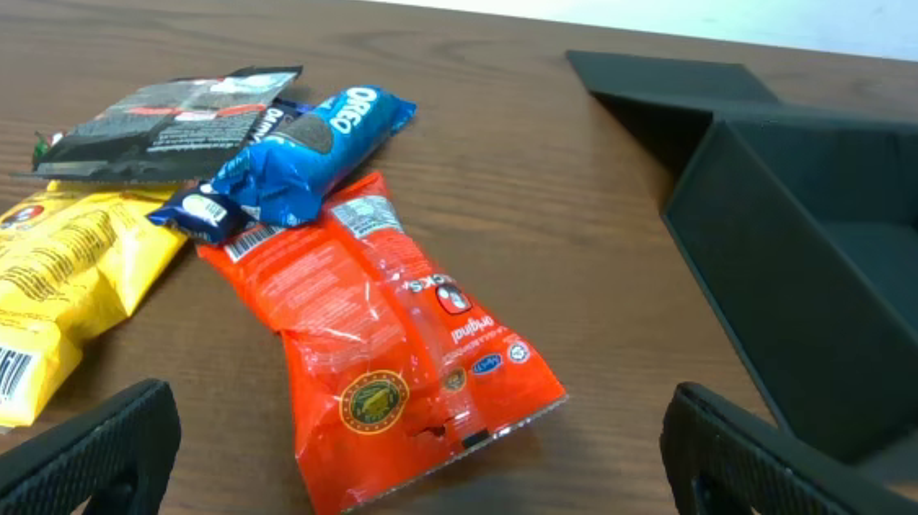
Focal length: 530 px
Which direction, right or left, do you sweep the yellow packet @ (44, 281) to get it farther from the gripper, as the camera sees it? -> left
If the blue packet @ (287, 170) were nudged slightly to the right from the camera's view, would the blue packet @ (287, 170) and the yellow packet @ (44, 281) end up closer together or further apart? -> further apart
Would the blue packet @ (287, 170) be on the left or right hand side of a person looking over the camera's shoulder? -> left
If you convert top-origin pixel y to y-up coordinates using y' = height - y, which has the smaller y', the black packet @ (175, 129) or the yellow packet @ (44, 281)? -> the yellow packet
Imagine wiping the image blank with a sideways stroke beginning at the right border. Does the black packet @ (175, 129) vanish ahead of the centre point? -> no
